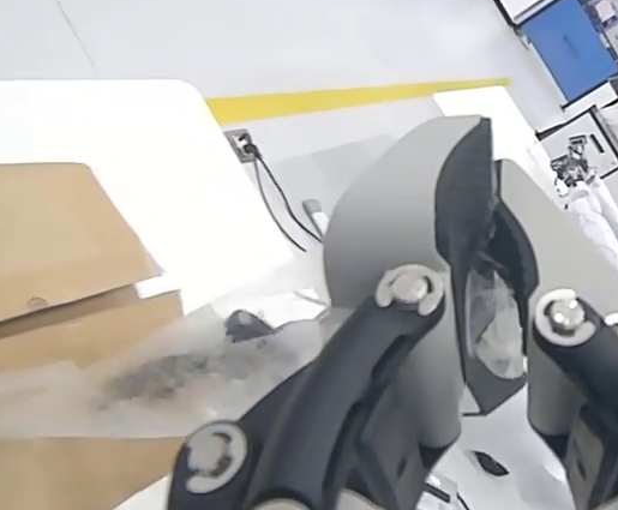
the spot at pixel (40, 330) camera range (metres): 0.40
depth at the spot at pixel (29, 276) (metres): 0.42
lens-to-spot at pixel (385, 29) distance (metres): 3.50
